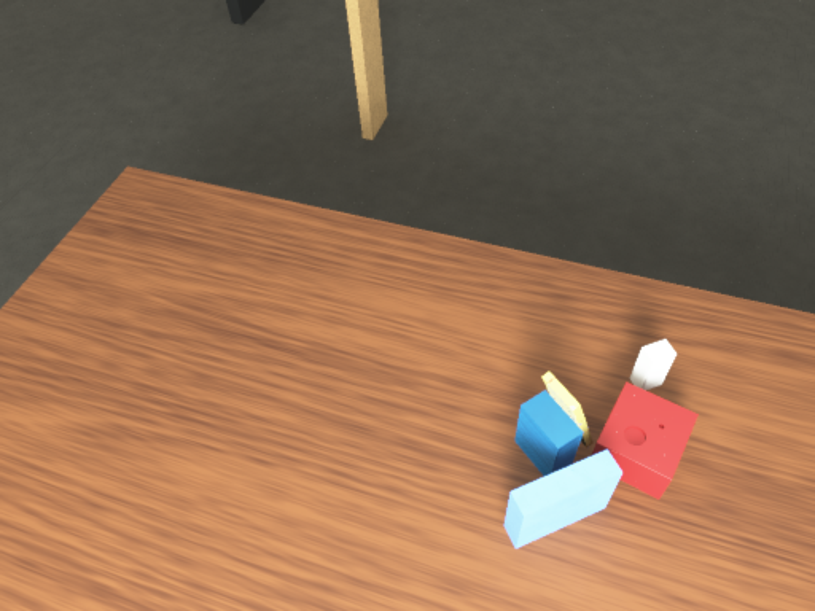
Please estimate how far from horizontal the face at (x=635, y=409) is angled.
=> Around 0°.
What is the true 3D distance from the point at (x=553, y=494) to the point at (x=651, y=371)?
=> Around 22.9 cm.
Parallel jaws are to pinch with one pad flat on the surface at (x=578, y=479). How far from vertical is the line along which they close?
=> Around 1°.
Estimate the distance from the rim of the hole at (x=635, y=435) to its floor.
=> Around 0.6 cm.
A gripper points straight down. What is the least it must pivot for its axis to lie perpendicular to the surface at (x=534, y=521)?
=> Around 90°.
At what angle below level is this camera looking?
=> Around 52°.
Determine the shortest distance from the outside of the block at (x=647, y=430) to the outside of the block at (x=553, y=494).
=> Around 2.5 cm.
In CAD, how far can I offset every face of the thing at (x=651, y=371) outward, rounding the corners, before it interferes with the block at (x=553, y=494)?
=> Around 14.5 cm.
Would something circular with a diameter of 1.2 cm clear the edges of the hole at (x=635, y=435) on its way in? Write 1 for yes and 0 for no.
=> 1
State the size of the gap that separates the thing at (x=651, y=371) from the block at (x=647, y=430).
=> Around 2.9 cm.
